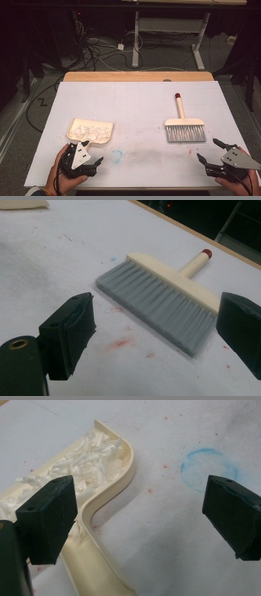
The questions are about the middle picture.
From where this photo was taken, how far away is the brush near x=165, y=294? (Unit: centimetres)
22.6
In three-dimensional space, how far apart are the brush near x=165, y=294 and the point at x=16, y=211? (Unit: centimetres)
29.8
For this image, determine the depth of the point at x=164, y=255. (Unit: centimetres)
33.2
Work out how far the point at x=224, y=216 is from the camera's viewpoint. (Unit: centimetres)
144.7
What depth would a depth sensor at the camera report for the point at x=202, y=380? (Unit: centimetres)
17.0
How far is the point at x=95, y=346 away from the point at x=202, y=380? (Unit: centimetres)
11.0
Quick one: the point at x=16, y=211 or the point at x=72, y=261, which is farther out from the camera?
point at x=16, y=211
